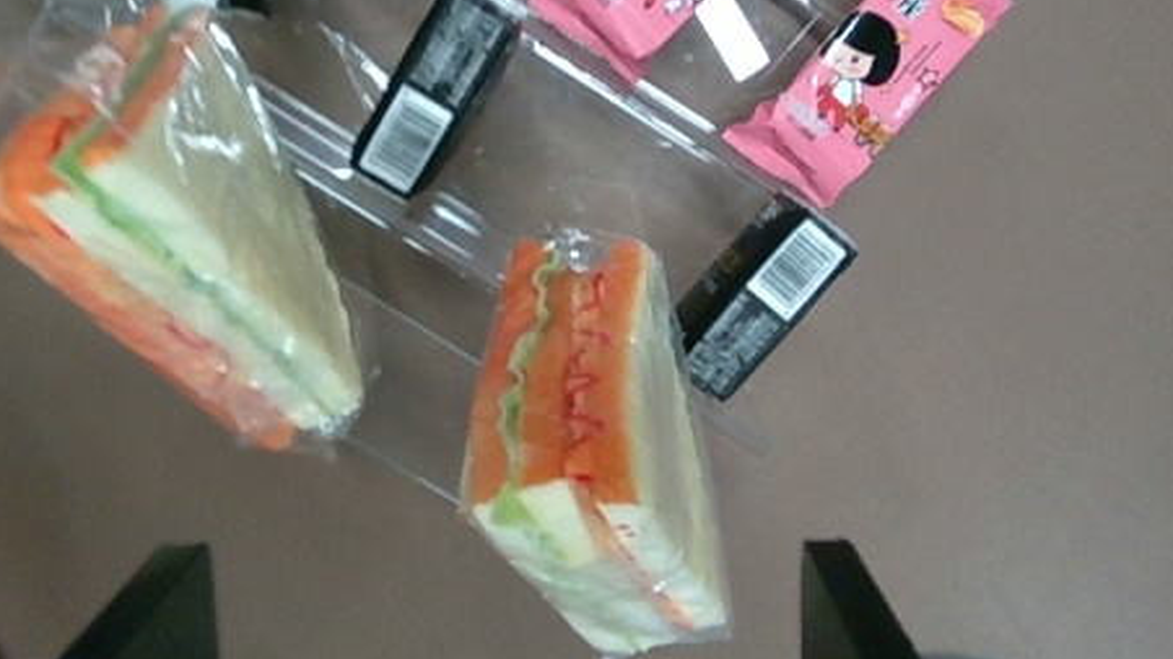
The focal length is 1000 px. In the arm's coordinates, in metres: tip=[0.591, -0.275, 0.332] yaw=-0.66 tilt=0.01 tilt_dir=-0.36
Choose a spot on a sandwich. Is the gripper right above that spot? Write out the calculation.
Sandwich: pixel (582, 486)
Going straight down, the gripper lands at: (543, 332)
Error right in the image ≈ 0.010 m
Error up in the image ≈ -0.026 m
Image right, in the arm's axes = (cos(yaw), sin(yaw)) = (cos(-0.66), sin(-0.66)) = (0.790, -0.613)
Image up, in the arm's axes = (-sin(yaw), cos(yaw)) = (0.613, 0.790)
Move = error right × image right + error up × image up = 0.010 × (0.790, -0.613) + (-0.026) × (0.613, 0.790) = (-0.008, -0.027) m
New position = tip + move = (0.591, -0.275) + (-0.008, -0.027) = (0.583, -0.302) m
Distance to move = √((-0.008)² + (-0.027)²) = 0.028 m
Lined up (within 0.02 m)? 0.028 ≥ 0.02, so no
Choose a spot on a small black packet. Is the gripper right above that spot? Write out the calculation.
Small black packet: pixel (779, 265)
Going straight down, the gripper lands at: (543, 332)
Error right in the image ≈ 0.081 m
Error up in the image ≈ 0.007 m
Image right, in the arm's axes = (cos(yaw), sin(yaw)) = (cos(-0.66), sin(-0.66)) = (0.790, -0.613)
Image up, in the arm's axes = (-sin(yaw), cos(yaw)) = (0.613, 0.790)
Move = error right × image right + error up × image up = 0.081 × (0.790, -0.613) + 0.007 × (0.613, 0.790) = (0.068, -0.044) m
New position = tip + move = (0.591, -0.275) + (0.068, -0.044) = (0.659, -0.319) m
Distance to move = √(0.068² + (-0.044)²) = 0.081 m
Lined up (within 0.02 m)? 0.081 ≥ 0.02, so no
